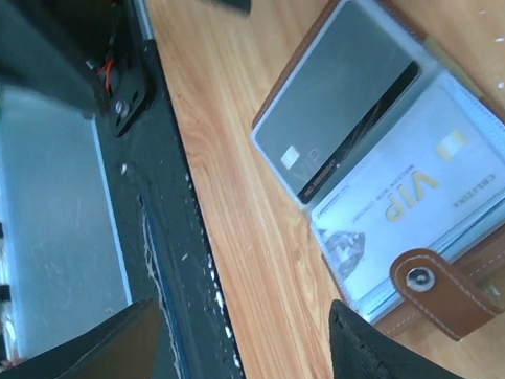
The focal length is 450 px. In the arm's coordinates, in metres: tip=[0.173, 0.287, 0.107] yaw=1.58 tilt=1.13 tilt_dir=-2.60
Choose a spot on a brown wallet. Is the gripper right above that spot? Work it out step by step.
Brown wallet: pixel (448, 301)
Spot straight below the gripper: (369, 296)
Error right in the picture ≈ 0.042 m
Error up in the picture ≈ 0.002 m
Picture right, in the arm's axes = (cos(yaw), sin(yaw)) = (cos(1.58), sin(1.58)) = (-0.009, 1.000)
Picture up, in the arm's axes = (-sin(yaw), cos(yaw)) = (-1.000, -0.009)
Move = error right × picture right + error up × picture up = 0.042 × (-0.009, 1.000) + 0.002 × (-1.000, -0.009) = (-0.002, 0.042) m
New position = tip + move = (0.173, 0.287) + (-0.002, 0.042) = (0.171, 0.329) m
Distance to move = √((-0.002)² + 0.042²) = 0.042 m
Lined up (within 0.02 m)? 0.042 ≥ 0.02, so no
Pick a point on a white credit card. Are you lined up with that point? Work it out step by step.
White credit card: pixel (432, 177)
Spot straight below the gripper: (369, 296)
Error right in the picture ≈ 0.028 m
Error up in the picture ≈ 0.051 m
Picture right, in the arm's axes = (cos(yaw), sin(yaw)) = (cos(1.58), sin(1.58)) = (-0.009, 1.000)
Picture up, in the arm's axes = (-sin(yaw), cos(yaw)) = (-1.000, -0.009)
Move = error right × picture right + error up × picture up = 0.028 × (-0.009, 1.000) + 0.051 × (-1.000, -0.009) = (-0.051, 0.028) m
New position = tip + move = (0.173, 0.287) + (-0.051, 0.028) = (0.122, 0.315) m
Distance to move = √((-0.051)² + 0.028²) = 0.058 m
Lined up (within 0.02 m)? 0.058 ≥ 0.02, so no
